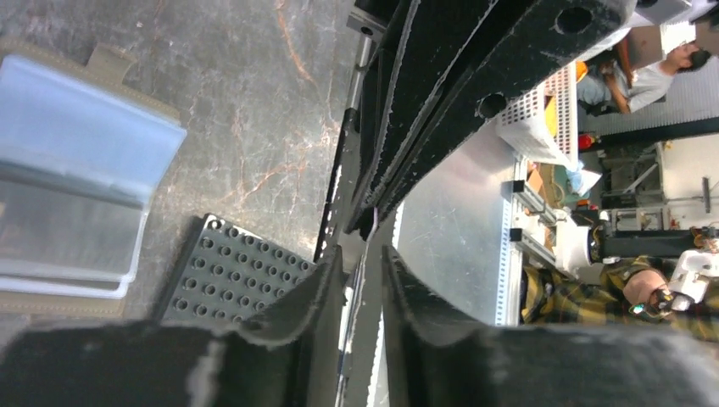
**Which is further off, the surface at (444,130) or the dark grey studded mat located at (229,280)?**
I think the dark grey studded mat located at (229,280).

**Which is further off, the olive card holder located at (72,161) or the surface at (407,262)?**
I think the surface at (407,262).

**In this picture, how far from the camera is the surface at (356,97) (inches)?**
About 18.1 inches.

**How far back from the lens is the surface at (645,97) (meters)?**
Looks like 2.905 meters.

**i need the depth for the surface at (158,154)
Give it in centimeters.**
25.2 centimeters or so.

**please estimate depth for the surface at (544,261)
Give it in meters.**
0.887 meters from the camera.

